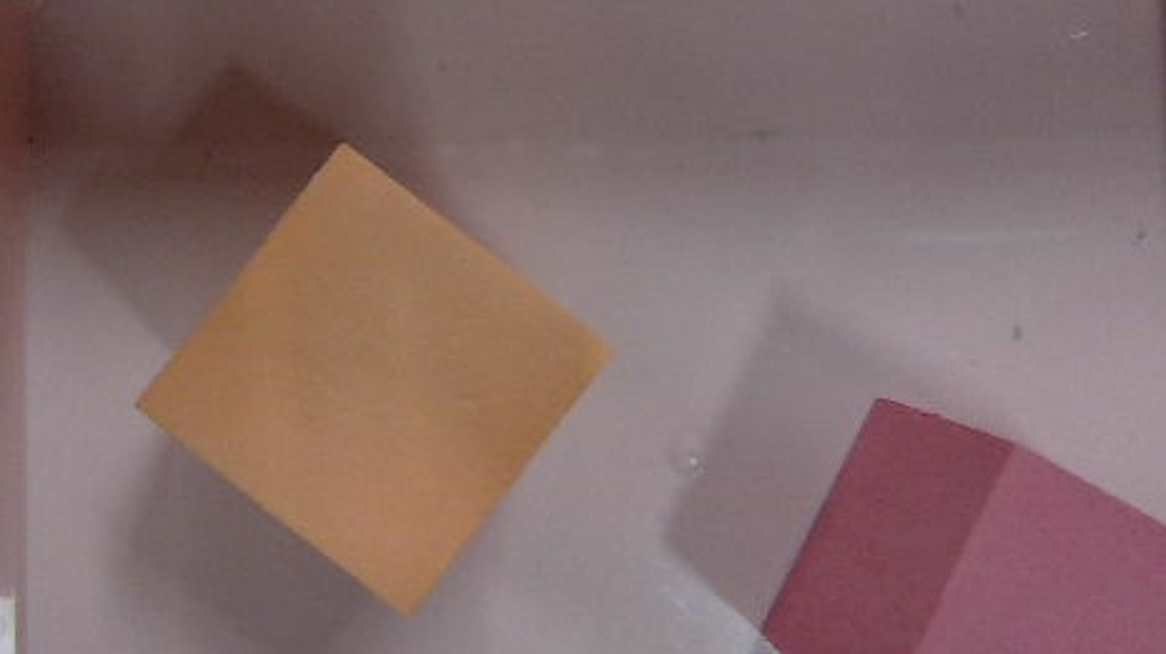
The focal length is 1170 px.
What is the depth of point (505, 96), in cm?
27.6
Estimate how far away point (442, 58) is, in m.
0.276
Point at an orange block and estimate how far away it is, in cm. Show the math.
Pixel: (382, 374)
Edge pixels: (242, 275), (511, 484)
Size in pixels = √((511 − 242)² + (484 − 275)²) = 341 px
Physical size ≈ 6.2 cm
Distance from the camera = focal length × physical size / size in pixels = 1170 × 6.2 / 341 = 21.3 cm
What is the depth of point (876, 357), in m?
0.279
